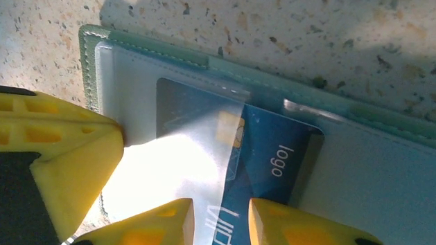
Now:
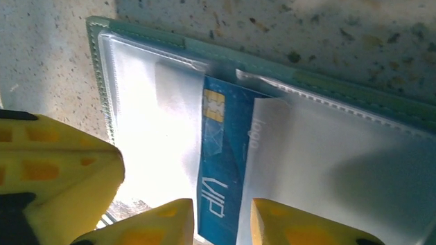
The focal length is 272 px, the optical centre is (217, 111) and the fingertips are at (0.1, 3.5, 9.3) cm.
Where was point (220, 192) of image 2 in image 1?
[228, 221]
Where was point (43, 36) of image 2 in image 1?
out of view
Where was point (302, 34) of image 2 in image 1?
[332, 58]
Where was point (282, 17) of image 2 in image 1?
[309, 39]
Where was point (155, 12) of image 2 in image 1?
[150, 22]
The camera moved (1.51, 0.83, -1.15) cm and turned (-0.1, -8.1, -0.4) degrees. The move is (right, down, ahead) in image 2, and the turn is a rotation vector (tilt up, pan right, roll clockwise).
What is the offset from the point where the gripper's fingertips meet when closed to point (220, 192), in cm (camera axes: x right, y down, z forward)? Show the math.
Same point in image 1: (228, 221)
Lens distortion: small
Without the rotation = (228, 221) rotated by (0.1, 8.1, 0.4) degrees = (266, 222)
Parallax in x = 266 − 220 = 46 px
Pixels from centre = 266 − 217 = 49 px
Depth = (focal length × move right − pixels from centre × move ahead) / parallax = (272 × 1.51 − 49 × (-1.15)) / 46 = (410.72 − (-56.35)) / 46 = 467.07 / 46 = 10.2 cm
Right of the camera = (x − centre x) × depth / focal length = (220 − 217) × 10.2 / 272 = 0.1 cm
Down from the camera = (y − centre y) × depth / focal length = (192 − 111) × 10.2 / 272 = 3.0 cm
Offset = (right, down, depth) − fingertips = (0.1, 3.0, 10.2) − (0.1, 3.5, 9.3) = (0.0, -0.5, 0.9) cm
Between the fingers? maybe
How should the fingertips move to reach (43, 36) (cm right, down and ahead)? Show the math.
Same point in image 1: out of view, so can't triangulate
Depth by eye ≈ 18.0 cm
Right of the camera ≈ -11.7 cm
Down from the camera ≈ -5.0 cm
Offset = (right, down, depth) − fingertips = (-11.7, -5.0, 18.0) − (0.1, 3.5, 9.3) = (-11.8, -8.5, 8.7) cm
Between the fingers? no
